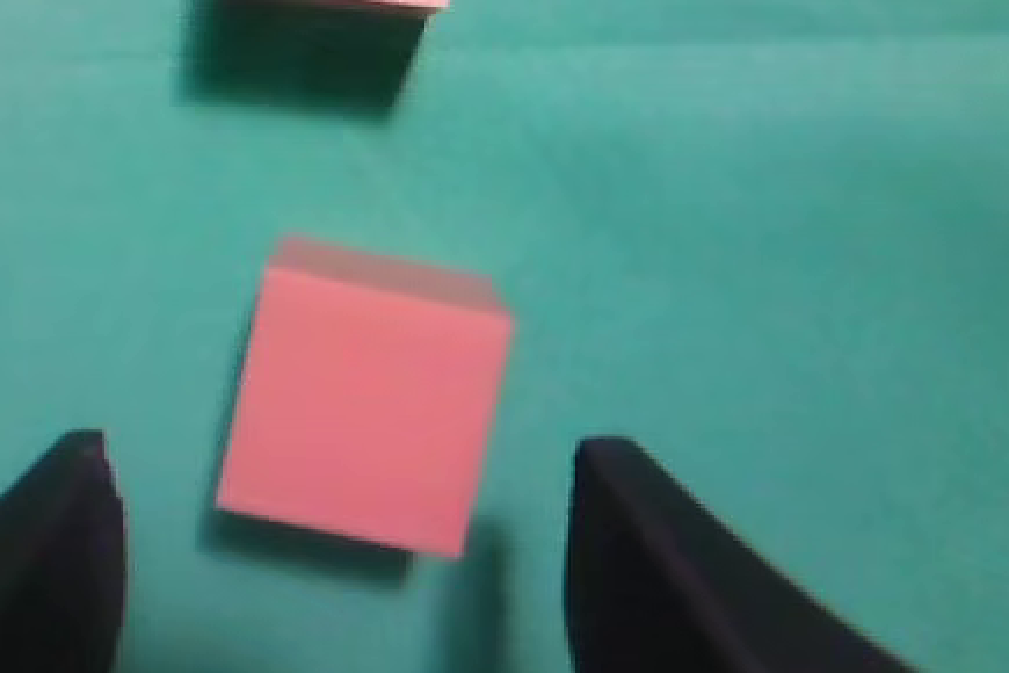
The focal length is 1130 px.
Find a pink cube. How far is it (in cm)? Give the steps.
Pixel: (376, 358)
Edges: (245, 369), (489, 424)
Size in pixels = √((489 − 245)² + (424 − 369)²) = 250 px
True size ≈ 2.9 cm
Distance from the camera = focal length × true size ÷ size in pixels = 1130 × 2.9 ÷ 250 = 13.1 cm
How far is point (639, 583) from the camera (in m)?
0.095
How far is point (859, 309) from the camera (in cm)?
16.3
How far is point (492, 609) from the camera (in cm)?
16.6
